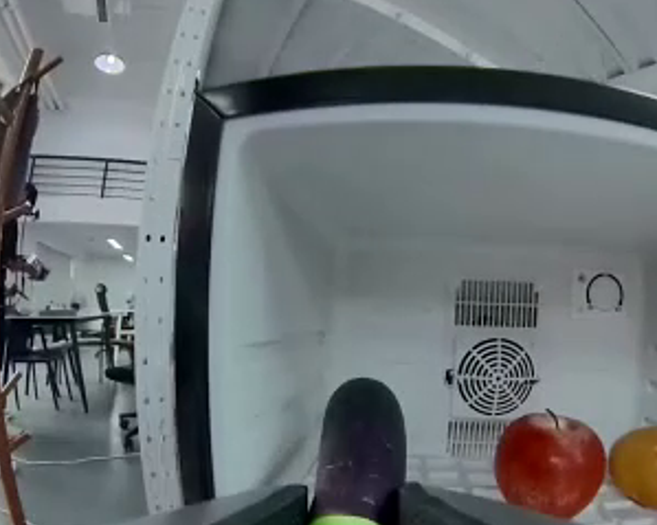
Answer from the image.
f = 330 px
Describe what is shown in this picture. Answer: A gripper holds a piece of produce in front of an open white compartment with fruit inside, and a room with a table and chairs is visible to the left.
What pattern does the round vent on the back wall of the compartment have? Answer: It has a pattern of dark slots arranged in concentric rings.
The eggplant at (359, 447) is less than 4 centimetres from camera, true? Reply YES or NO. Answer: NO
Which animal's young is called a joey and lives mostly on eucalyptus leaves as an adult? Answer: The koala
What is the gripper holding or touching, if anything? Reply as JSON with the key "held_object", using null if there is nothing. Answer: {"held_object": "eggplant"}
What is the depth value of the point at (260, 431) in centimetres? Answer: 17.6 centimetres
